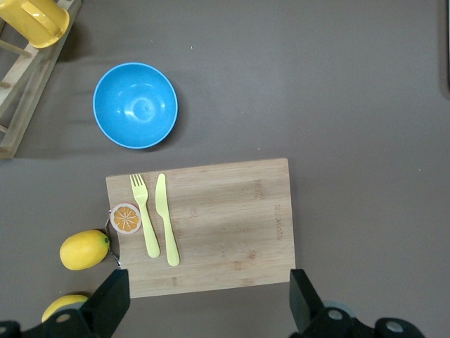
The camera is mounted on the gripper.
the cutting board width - 32.0 cm.
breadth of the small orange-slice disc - 5.7 cm.
